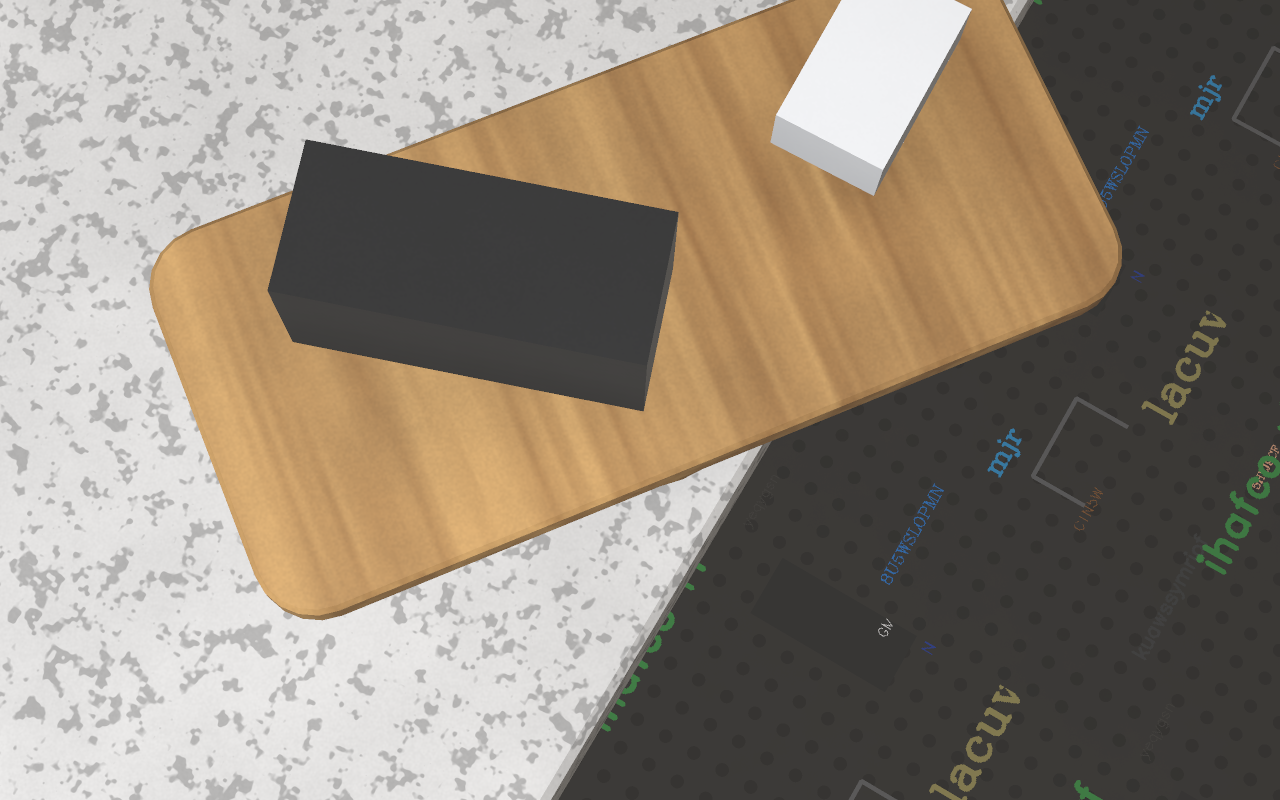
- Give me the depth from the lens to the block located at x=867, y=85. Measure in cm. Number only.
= 43.9
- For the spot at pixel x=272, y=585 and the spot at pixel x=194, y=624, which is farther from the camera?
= spot at pixel x=194, y=624
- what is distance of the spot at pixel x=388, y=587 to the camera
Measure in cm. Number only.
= 42.8
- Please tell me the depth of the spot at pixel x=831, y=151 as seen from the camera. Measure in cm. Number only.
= 43.9
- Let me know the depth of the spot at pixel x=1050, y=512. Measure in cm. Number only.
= 131.3
